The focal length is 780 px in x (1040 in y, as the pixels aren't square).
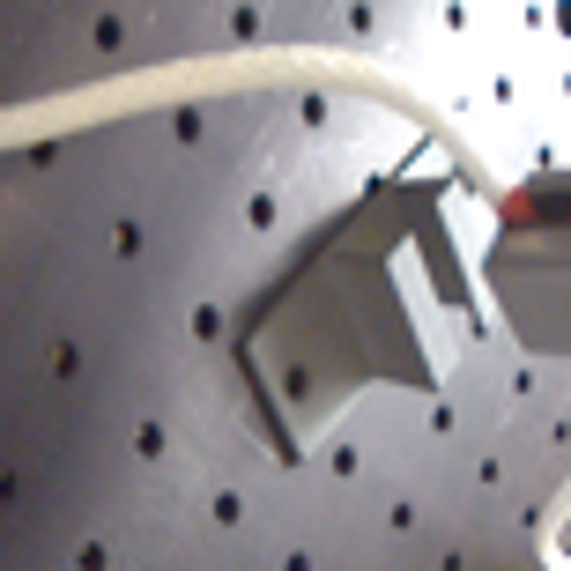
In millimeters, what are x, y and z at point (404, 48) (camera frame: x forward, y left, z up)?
(210, -32, 49)

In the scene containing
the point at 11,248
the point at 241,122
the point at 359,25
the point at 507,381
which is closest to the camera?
the point at 11,248

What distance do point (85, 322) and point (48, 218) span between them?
19 millimetres

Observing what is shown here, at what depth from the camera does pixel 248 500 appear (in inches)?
7.48

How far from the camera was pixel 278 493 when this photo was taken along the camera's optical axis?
0.19m

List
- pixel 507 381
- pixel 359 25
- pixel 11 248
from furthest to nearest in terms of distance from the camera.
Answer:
pixel 507 381 > pixel 359 25 > pixel 11 248

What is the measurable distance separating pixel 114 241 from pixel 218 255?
25 mm

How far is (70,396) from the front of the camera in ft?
0.55

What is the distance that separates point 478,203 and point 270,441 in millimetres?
80

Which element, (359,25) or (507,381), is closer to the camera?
(359,25)

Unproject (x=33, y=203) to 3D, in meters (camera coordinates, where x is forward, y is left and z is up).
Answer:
(0.161, 0.054, 0.013)

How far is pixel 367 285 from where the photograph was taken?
185 mm

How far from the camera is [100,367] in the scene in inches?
6.69

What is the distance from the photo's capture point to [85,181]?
16.7cm

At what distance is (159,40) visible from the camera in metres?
0.17

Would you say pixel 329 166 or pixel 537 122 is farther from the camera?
pixel 537 122

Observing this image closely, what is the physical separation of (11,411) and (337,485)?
8.7cm

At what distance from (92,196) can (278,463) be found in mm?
68

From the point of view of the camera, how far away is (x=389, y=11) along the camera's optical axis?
0.679 ft

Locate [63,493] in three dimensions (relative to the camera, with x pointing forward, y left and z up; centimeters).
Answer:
(16.6, 4.9, -3.4)

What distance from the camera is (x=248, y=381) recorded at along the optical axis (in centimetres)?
18.9

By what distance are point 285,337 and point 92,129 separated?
5.9 cm
